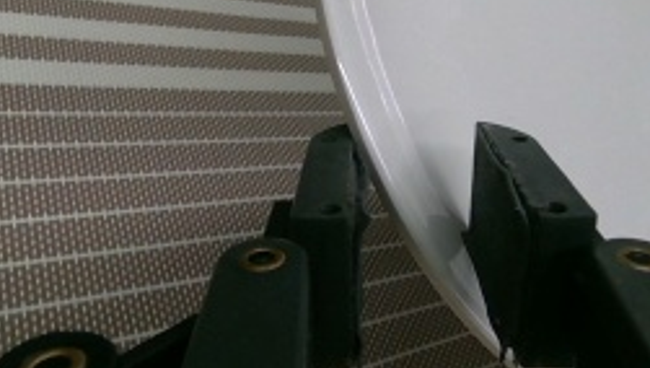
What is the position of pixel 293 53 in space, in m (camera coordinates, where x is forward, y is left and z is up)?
(0.250, 0.013, 0.059)

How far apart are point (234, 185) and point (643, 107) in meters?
0.134

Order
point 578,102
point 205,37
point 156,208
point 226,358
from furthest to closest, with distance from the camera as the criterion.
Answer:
point 205,37
point 156,208
point 578,102
point 226,358

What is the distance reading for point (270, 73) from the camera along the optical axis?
0.774ft

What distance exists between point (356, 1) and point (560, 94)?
78 mm

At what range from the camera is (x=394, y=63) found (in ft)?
0.352

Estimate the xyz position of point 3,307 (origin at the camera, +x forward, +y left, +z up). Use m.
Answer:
(0.147, 0.078, -0.030)

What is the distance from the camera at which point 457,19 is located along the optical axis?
0.126 meters

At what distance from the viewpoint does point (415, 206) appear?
0.093 meters

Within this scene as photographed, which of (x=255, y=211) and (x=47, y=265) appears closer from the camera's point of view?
(x=47, y=265)

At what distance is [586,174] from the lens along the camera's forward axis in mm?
140

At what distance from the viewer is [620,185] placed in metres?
0.147

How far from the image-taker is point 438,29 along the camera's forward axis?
0.121 metres

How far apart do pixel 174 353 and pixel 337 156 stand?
0.038 metres

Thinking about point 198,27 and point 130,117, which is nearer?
point 130,117

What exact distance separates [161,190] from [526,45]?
0.119m

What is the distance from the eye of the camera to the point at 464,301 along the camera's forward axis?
0.299ft

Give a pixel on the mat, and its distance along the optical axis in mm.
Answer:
[19, 94], 182 mm
